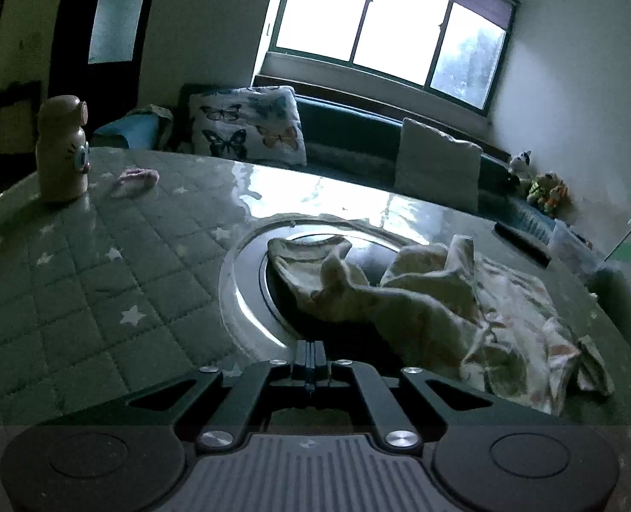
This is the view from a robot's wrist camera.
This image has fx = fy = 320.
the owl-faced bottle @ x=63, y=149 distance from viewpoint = 316 mm
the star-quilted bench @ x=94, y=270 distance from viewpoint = 264 mm
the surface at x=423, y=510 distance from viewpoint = 36 mm
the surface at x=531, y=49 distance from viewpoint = 1808 mm
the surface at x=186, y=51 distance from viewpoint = 1583 mm
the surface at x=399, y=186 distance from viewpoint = 1842 mm
